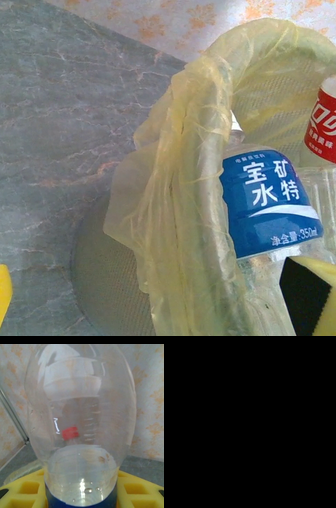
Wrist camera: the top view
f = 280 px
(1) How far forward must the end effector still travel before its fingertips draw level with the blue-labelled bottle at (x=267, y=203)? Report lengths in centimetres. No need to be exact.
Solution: 4
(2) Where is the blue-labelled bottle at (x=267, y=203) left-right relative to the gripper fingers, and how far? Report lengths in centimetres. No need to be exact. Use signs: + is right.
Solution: +5
